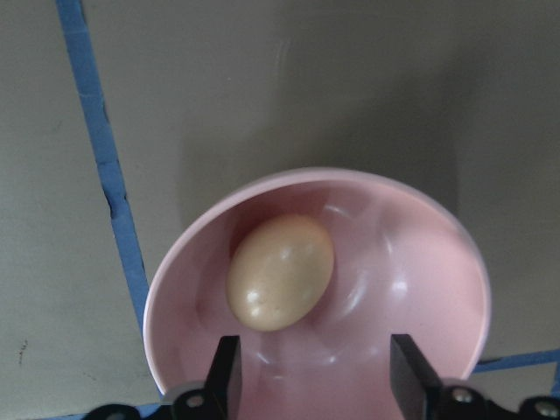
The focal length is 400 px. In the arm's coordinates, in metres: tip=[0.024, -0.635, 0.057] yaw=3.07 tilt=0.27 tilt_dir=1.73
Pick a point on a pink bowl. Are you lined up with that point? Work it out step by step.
Pink bowl: pixel (411, 276)
Going straight down, the gripper lands at: (306, 319)
Offset right in the picture ≈ 0.050 m
Offset up in the picture ≈ 0.016 m
Picture right, in the arm's axes = (cos(yaw), sin(yaw)) = (cos(3.07), sin(3.07)) = (-0.997, 0.072)
Picture up, in the arm's axes = (-sin(yaw), cos(yaw)) = (-0.072, -0.997)
Move = offset right · picture right + offset up · picture up = 0.050 · (-0.997, 0.072) + 0.016 · (-0.072, -0.997) = (-0.051, -0.012) m
New position = tip + move = (0.024, -0.635) + (-0.051, -0.012) = (-0.027, -0.647) m
Distance to move = √((-0.051)² + (-0.012)²) = 0.052 m
Lined up (within 0.02 m)? 0.052 ≥ 0.02, so no
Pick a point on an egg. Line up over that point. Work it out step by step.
Egg: pixel (283, 262)
Going straight down, the gripper lands at: (306, 319)
Offset right in the picture ≈ -0.010 m
Offset up in the picture ≈ 0.028 m
Picture right, in the arm's axes = (cos(yaw), sin(yaw)) = (cos(3.07), sin(3.07)) = (-0.997, 0.072)
Picture up, in the arm's axes = (-sin(yaw), cos(yaw)) = (-0.072, -0.997)
Move = offset right · picture right + offset up · picture up = -0.010 · (-0.997, 0.072) + 0.028 · (-0.072, -0.997) = (0.008, -0.029) m
New position = tip + move = (0.024, -0.635) + (0.008, -0.029) = (0.032, -0.664) m
Distance to move = √(0.008² + (-0.029)²) = 0.030 m
Lined up to begin with (within 0.02 m)? 0.030 ≥ 0.02, so no
